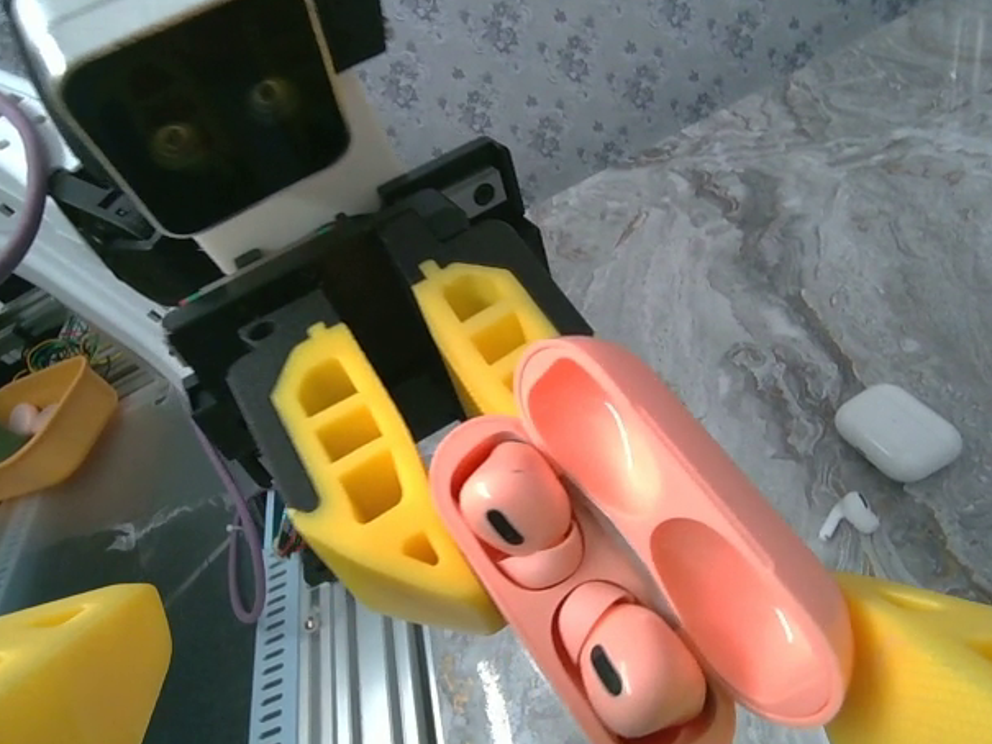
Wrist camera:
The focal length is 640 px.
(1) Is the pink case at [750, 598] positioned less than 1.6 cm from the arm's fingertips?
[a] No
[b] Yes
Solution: a
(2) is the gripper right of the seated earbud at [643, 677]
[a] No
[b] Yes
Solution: a
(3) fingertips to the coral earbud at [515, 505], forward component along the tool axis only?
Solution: 0.6 cm
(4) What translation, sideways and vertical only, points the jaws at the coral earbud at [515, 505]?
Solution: Right by 0.5 cm, up by 1.4 cm
